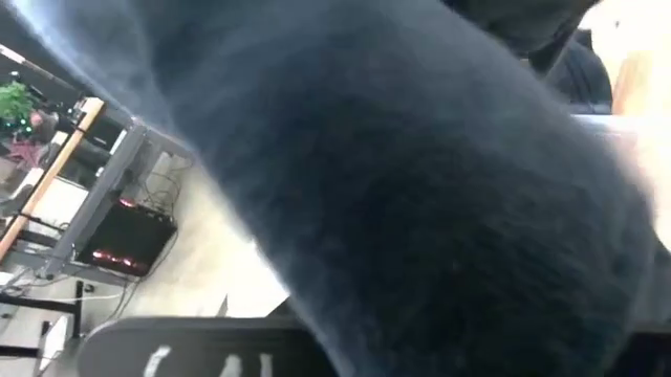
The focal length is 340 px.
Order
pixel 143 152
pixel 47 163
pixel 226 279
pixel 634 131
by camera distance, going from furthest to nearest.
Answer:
pixel 143 152, pixel 47 163, pixel 226 279, pixel 634 131

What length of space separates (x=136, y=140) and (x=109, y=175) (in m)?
0.32

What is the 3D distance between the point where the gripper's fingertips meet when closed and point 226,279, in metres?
2.06

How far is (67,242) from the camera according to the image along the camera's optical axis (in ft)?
7.74

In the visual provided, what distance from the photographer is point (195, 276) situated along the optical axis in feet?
7.20

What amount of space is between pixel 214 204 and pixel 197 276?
520mm

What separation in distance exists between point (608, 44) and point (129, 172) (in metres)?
3.05

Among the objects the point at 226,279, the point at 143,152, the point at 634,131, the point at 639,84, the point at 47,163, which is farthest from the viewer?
the point at 143,152

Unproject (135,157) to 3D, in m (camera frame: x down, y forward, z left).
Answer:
(-0.272, 2.713, 1.624)

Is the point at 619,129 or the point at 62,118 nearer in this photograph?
the point at 619,129

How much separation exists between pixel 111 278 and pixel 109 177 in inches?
30.71

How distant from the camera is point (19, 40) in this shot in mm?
3303

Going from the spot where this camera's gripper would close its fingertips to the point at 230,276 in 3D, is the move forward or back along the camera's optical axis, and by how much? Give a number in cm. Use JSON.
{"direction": "forward", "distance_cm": 187.5}

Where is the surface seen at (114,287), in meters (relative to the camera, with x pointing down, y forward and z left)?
(0.794, 2.775, 1.839)

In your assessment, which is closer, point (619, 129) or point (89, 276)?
point (619, 129)

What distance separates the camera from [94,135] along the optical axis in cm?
249.3

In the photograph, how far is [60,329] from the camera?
2.70 meters

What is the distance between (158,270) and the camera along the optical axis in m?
2.50

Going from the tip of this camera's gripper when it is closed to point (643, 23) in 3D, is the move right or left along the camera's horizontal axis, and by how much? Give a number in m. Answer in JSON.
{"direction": "right", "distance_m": 0.335}

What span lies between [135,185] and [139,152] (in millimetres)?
276

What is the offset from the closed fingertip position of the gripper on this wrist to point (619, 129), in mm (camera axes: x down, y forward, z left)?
(-60, 113, -176)

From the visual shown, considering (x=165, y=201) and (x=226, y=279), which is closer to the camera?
(x=226, y=279)

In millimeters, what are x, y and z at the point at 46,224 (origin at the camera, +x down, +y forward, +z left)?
(242, 2437, 2112)

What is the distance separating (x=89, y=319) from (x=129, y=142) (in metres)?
1.55

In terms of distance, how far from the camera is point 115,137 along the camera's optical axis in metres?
2.57

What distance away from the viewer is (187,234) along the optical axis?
247.2cm

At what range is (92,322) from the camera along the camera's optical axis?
2749 mm
